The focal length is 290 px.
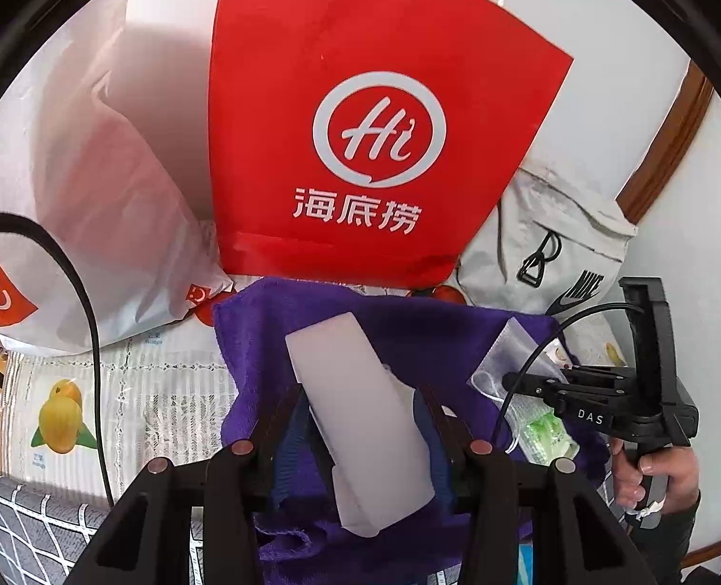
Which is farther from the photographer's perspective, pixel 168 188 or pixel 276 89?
pixel 168 188

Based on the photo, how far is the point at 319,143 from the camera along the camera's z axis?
0.564ft

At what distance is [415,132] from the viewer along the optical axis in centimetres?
16.9

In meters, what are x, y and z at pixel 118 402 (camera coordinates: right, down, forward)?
(-0.190, 0.081, 0.159)

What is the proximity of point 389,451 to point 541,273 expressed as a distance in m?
0.266

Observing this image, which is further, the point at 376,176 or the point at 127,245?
the point at 376,176

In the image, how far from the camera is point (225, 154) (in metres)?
0.170

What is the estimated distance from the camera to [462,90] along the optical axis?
145mm

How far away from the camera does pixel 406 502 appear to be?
0.090 metres

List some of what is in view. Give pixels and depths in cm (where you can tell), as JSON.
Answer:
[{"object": "purple towel", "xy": [399, 329], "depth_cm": 25.3}, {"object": "white plastic bag", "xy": [89, 186]}, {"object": "tabletop", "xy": [142, 367], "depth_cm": 18.4}, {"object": "grey Nike bag", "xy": [547, 253], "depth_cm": 26.6}, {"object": "pale white foam block", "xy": [354, 415], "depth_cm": 10.5}]

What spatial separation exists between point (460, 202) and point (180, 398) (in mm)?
266

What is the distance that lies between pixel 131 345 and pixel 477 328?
1.062ft

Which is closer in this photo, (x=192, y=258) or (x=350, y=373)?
(x=350, y=373)

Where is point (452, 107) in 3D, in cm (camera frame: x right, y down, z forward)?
(5.8, -12.0, 15.5)

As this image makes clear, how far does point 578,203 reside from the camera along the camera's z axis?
0.789 ft

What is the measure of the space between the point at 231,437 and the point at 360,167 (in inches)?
7.62

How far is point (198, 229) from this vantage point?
8.62 inches

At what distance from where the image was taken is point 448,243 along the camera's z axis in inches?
9.95
